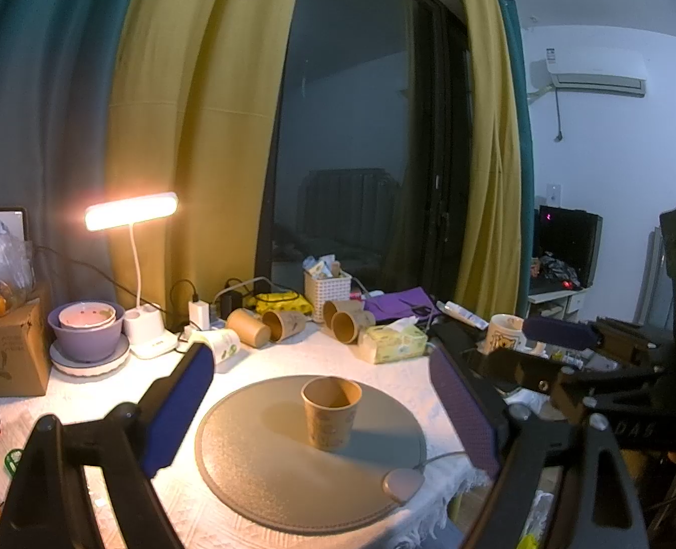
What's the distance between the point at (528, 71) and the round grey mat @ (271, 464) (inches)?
That's roughly 106.9 inches.
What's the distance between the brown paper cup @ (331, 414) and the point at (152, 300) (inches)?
That's roughly 18.6 inches.
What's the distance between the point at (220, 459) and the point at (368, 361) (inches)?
That's roughly 14.3 inches.
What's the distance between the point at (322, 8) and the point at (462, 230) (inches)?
That's roughly 43.1 inches.
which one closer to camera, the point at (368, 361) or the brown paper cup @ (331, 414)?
Pretty sure it's the brown paper cup @ (331, 414).
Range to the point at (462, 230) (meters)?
1.265 meters.
